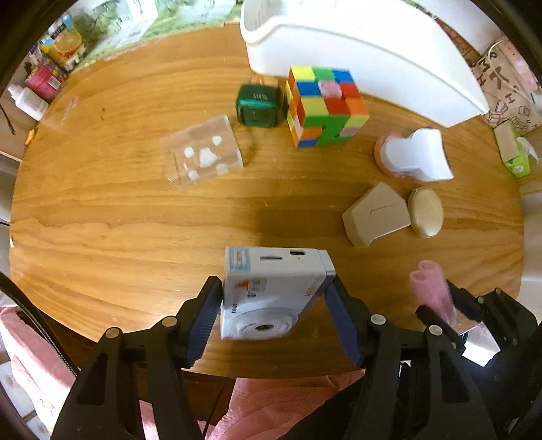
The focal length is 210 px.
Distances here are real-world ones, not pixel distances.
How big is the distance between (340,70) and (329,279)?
0.544 feet

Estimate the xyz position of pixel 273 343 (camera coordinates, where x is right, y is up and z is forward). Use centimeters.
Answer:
(0.2, -10.5, 16.6)

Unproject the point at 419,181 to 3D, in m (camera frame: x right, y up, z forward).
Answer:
(0.168, 0.051, 0.188)

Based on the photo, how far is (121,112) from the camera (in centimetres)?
17.4

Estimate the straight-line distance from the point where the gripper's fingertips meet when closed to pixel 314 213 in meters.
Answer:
0.075

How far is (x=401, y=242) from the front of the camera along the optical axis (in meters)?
0.181

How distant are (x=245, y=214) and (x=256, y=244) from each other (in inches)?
1.07

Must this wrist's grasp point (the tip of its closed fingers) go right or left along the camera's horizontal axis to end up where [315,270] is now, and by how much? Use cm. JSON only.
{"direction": "right", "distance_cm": 2.2}

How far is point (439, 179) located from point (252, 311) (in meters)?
0.204

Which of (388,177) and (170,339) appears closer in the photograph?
(170,339)

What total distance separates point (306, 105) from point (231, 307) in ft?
0.454

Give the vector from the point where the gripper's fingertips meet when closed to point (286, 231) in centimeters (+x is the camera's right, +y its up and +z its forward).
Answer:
(1.3, 3.1, 4.4)

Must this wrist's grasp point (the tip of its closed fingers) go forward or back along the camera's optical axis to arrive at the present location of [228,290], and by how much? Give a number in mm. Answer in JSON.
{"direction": "back", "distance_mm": 33}

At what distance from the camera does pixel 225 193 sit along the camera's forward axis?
17.4 centimetres

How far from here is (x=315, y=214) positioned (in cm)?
17.7

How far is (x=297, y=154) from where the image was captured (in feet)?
0.593

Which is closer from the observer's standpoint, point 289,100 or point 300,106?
point 300,106

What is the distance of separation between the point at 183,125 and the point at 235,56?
11.6 centimetres

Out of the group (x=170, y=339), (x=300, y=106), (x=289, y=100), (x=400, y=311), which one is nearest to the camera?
(x=170, y=339)

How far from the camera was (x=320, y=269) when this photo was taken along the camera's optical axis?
9.9 centimetres

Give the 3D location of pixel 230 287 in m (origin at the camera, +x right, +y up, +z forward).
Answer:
(-0.020, -0.029, 0.096)

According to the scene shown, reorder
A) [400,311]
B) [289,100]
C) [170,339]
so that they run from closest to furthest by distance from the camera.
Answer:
[170,339] → [289,100] → [400,311]

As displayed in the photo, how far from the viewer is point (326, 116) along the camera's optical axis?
0.428 ft

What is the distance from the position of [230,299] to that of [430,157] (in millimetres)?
209

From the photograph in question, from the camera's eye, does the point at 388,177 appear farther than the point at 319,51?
Yes

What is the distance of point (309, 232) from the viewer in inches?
6.91

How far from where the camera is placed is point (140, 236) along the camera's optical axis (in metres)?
0.166
